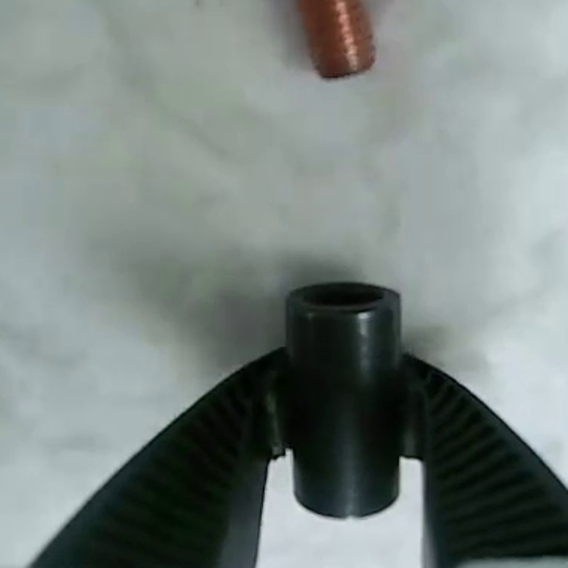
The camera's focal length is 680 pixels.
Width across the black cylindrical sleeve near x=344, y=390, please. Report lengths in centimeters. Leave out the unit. 1.9
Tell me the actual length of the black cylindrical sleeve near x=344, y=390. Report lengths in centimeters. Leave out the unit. 3.9
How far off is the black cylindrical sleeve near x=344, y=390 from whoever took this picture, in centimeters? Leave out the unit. 10.3
